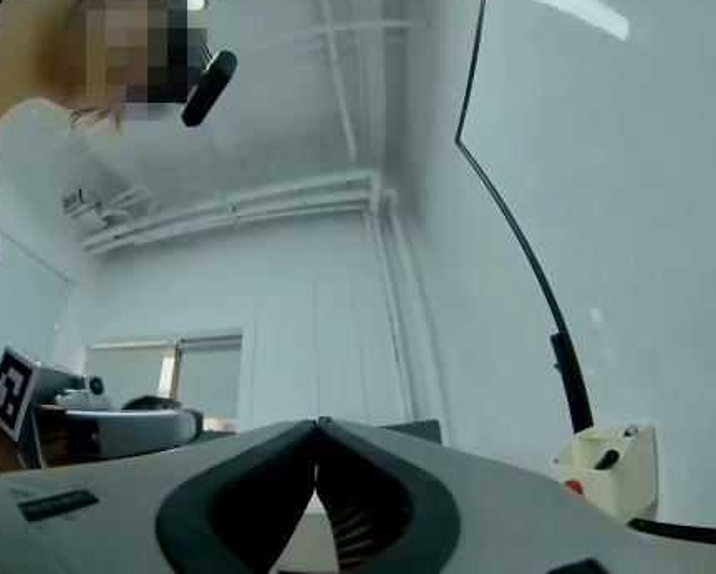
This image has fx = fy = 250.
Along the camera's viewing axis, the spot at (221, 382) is 160.6 centimeters out.
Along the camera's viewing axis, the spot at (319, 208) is 201.9 centimeters out.
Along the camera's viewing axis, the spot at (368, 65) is 147.6 centimeters out.
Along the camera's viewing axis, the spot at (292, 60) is 154.1 centimeters out.
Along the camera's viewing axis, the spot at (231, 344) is 174.1 centimeters out.
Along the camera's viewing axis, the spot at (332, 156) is 231.1 centimeters out.
